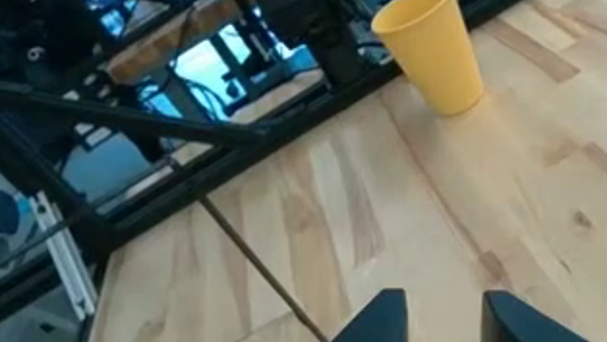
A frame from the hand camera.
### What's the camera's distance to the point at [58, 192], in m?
Approx. 0.756 metres

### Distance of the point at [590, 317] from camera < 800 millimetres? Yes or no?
Yes

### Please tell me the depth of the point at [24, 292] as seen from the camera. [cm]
Approx. 81.0 centimetres

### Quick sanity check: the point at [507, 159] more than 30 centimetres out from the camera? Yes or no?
Yes

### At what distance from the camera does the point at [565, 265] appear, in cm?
Approx. 38.2 centimetres

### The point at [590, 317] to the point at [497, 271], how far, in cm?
Approx. 8.1 centimetres

